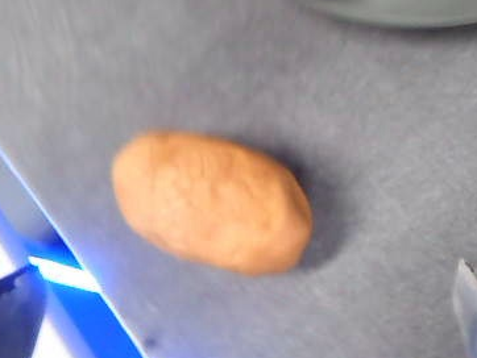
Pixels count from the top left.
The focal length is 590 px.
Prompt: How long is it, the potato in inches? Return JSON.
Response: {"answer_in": 3.6}

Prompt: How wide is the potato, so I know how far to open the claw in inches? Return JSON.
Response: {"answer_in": 2.0}

